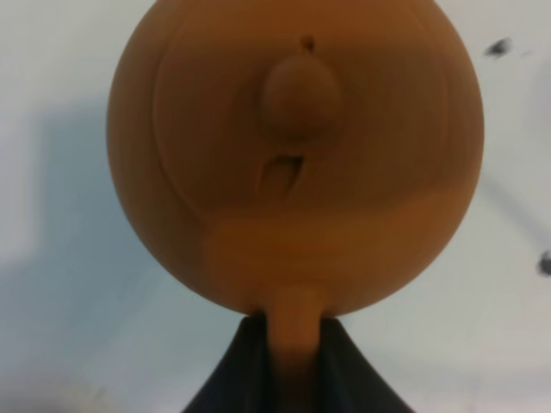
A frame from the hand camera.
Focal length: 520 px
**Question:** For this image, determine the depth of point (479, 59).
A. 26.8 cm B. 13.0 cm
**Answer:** A

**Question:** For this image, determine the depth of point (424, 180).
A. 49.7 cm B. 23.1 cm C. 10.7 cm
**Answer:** C

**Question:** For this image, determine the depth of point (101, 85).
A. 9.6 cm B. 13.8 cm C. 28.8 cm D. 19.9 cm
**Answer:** C

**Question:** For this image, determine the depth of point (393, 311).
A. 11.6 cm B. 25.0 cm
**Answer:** B

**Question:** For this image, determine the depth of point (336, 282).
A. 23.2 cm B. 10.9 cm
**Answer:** B

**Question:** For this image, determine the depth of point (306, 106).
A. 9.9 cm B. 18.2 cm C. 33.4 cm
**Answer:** A

